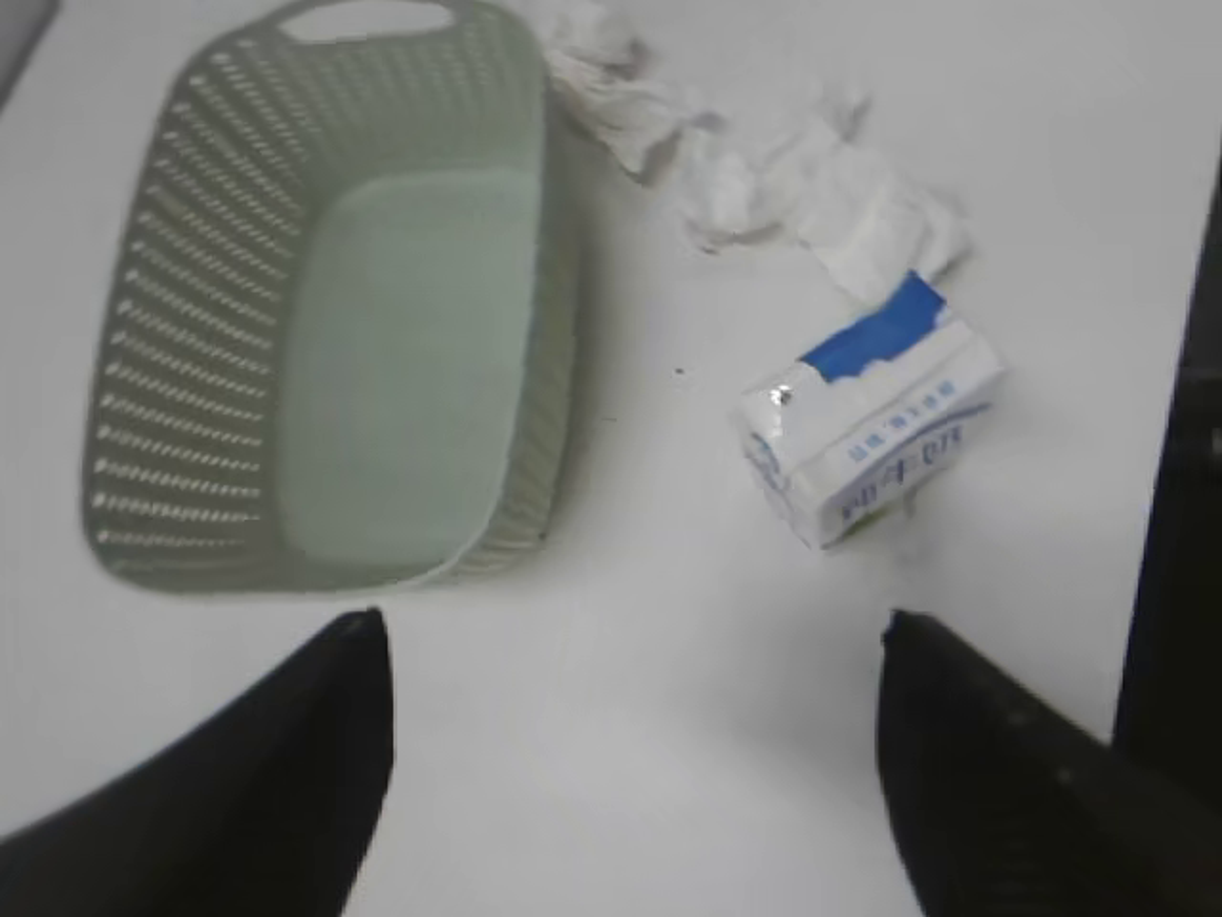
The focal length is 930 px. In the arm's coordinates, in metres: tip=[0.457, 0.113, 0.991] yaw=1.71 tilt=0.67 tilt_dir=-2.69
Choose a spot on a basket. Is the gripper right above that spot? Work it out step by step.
Basket: at (323, 304)
Going straight down, the gripper lands at: (776, 694)
Gap right in the image ≈ -0.191 m
Gap up in the image ≈ 0.164 m
Image right, in the arm's axes = (cos(yaw), sin(yaw)) = (cos(1.71), sin(1.71)) = (-0.139, 0.990)
Image up, in the arm's axes = (-sin(yaw), cos(yaw)) = (-0.990, -0.139)
Move = gap right × image right + gap up × image up = -0.191 × (-0.139, 0.990) + 0.164 × (-0.990, -0.139) = (-0.136, -0.212) m
New position = tip + move = (0.457, 0.113) + (-0.136, -0.212) = (0.321, -0.099) m
Length of the move = √((-0.136)² + (-0.212)²) = 0.252 m
Lined up (within 0.02 m)? 0.252 ≥ 0.02, so no
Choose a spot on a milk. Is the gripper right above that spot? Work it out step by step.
Milk: at (873, 430)
Going straight down, the gripper lands at: (776, 694)
Gap right in the image ≈ 0.036 m
Gap up in the image ≈ 0.068 m
Image right, in the arm's axes = (cos(yaw), sin(yaw)) = (cos(1.71), sin(1.71)) = (-0.139, 0.990)
Image up, in the arm's axes = (-sin(yaw), cos(yaw)) = (-0.990, -0.139)
Move = gap right × image right + gap up × image up = 0.036 × (-0.139, 0.990) + 0.068 × (-0.990, -0.139) = (-0.072, 0.026) m
New position = tip + move = (0.457, 0.113) + (-0.072, 0.026) = (0.385, 0.139) m
Length of the move = √((-0.072)² + 0.026²) = 0.077 m
Lined up (within 0.02 m)? 0.077 ≥ 0.02, so no
